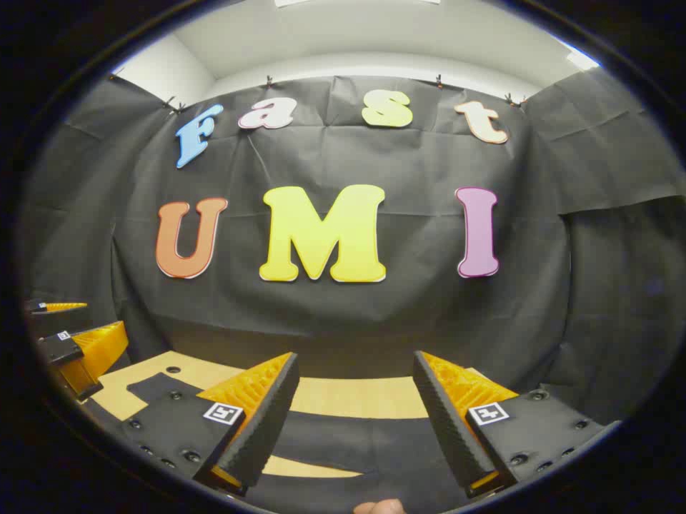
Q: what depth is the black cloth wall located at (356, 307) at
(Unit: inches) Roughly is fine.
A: 22 inches
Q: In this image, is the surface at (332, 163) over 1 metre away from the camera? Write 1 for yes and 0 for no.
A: 0
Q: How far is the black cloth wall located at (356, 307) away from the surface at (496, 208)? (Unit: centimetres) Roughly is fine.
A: 55 centimetres
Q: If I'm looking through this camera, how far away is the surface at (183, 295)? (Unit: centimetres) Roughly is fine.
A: 58 centimetres
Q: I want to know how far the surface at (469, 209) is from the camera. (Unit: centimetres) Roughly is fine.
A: 58 centimetres
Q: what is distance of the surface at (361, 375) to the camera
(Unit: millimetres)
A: 586 millimetres
